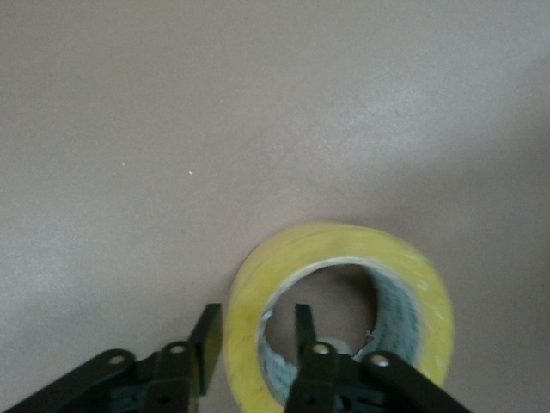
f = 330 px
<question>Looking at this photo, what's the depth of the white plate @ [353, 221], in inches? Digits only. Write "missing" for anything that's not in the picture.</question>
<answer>missing</answer>
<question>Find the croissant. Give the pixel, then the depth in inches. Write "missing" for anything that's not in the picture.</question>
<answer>missing</answer>
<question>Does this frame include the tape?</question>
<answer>Yes.</answer>
